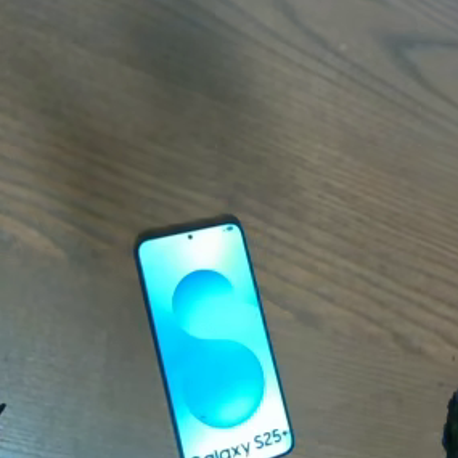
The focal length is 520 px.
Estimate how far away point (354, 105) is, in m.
0.415
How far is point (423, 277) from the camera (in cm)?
40.5
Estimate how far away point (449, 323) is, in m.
0.404
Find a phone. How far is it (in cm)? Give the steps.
Pixel: (212, 344)
Endpoints: (160, 361), (267, 334)
Size in pixels = sqrt((267 - 160)^2 + (361 - 334)^2) = 110 px
Actual size ≈ 7.3 cm
Depth = focal length * actual size / size in pixels = 520 * 7.3 / 110 = 34.5 cm
